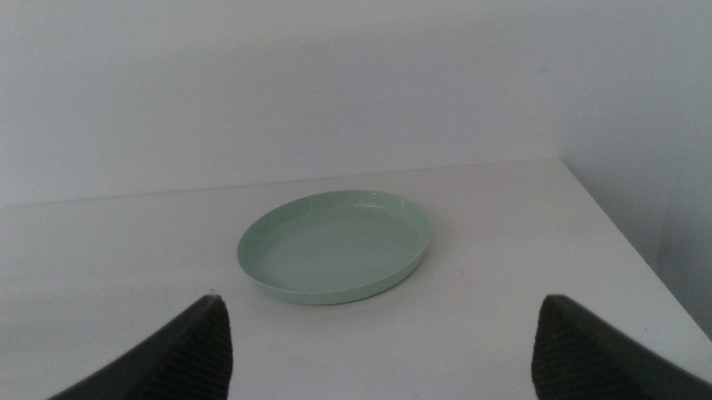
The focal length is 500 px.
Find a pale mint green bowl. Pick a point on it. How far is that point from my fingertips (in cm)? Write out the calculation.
Where the fingertips would meet: at (379, 338), depth ≈ 11.9 cm
Pale mint green bowl: at (335, 246), depth ≈ 48.7 cm
Ahead = object depth - fingertip depth = 48.7 - 11.9 = 36.8 cm
Right of the fingertips ≈ -2.0 cm
Down from the fingertips ≈ 1.0 cm
Distance = √(ahead² + right² + down²) = √(36.8² + (-2.0)² + 1.0²) = 36.9 cm
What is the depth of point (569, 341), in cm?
10.1
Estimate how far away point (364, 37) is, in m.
0.566
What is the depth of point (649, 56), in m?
0.563
